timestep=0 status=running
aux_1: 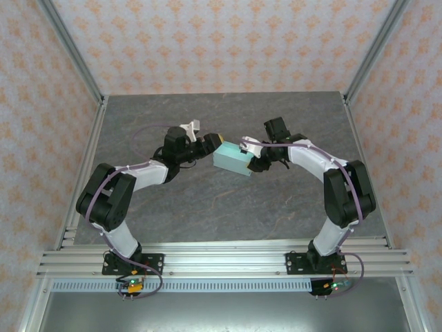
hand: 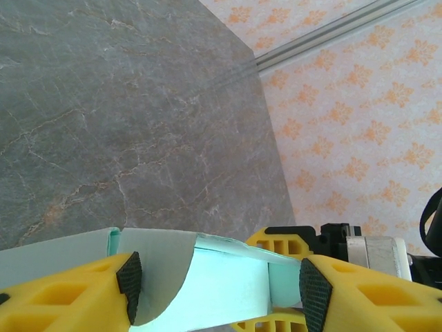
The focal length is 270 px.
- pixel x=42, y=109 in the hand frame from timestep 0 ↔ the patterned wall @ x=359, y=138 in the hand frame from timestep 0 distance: 0.636m
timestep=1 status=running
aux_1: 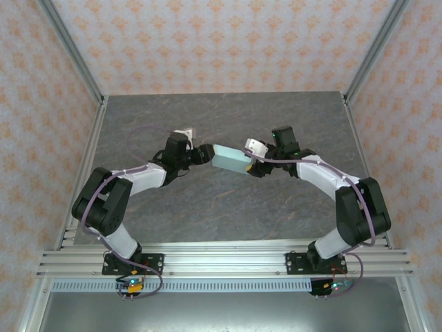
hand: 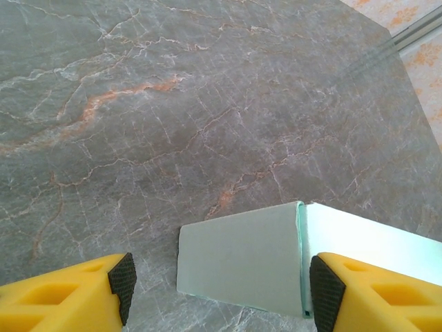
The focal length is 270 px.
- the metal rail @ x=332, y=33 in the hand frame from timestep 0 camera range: 0.649m
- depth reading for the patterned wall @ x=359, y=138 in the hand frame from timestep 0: 0.634m
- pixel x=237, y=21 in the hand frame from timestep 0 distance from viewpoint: 0.578m
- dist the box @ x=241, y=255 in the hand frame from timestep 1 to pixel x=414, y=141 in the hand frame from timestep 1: 0.501m
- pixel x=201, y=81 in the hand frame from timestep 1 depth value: 0.237m
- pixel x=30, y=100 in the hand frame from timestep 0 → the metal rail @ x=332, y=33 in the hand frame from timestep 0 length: 0.673m
